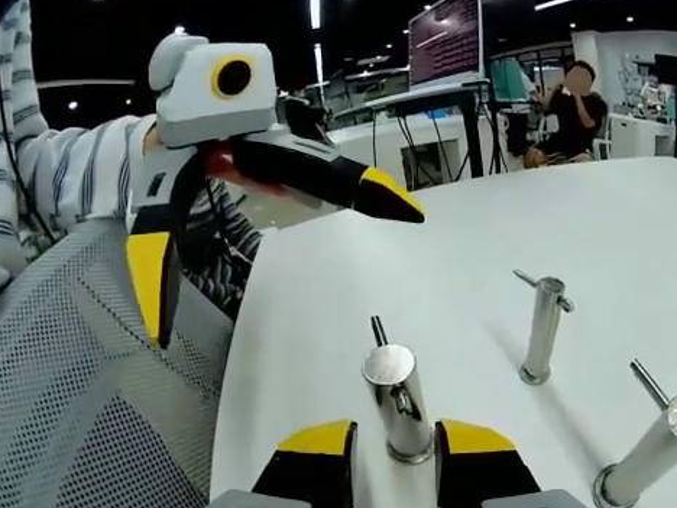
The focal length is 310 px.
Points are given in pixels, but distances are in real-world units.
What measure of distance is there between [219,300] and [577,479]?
76.9cm

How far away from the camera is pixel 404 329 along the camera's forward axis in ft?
0.674

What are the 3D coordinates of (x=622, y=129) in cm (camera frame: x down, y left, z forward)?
(-138.8, -272.7, 187.3)

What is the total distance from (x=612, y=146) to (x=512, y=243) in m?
3.378

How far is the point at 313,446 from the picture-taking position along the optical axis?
0.085 meters

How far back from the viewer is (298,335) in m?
0.234

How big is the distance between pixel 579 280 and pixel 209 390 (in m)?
0.314

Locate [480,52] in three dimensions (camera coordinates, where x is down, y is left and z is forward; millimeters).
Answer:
(-393, -249, 445)

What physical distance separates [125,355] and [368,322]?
0.614 ft

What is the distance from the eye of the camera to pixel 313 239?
408 millimetres

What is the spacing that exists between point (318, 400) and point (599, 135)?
2429 millimetres

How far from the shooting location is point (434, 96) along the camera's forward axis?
489 millimetres

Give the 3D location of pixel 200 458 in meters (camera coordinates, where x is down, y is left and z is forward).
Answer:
(0.136, 0.103, 0.164)

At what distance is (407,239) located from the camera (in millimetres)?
332

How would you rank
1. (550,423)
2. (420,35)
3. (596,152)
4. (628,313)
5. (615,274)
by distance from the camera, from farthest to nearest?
1. (596,152)
2. (420,35)
3. (615,274)
4. (628,313)
5. (550,423)

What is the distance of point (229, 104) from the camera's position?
162 mm

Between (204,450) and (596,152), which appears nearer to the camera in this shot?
(204,450)

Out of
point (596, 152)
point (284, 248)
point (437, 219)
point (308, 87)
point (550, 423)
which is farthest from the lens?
point (308, 87)

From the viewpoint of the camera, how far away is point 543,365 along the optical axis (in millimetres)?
126

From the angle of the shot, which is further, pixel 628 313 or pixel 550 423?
pixel 628 313

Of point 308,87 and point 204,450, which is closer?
point 204,450

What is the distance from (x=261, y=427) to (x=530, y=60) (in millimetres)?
6081

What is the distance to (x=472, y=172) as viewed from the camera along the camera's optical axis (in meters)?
0.747
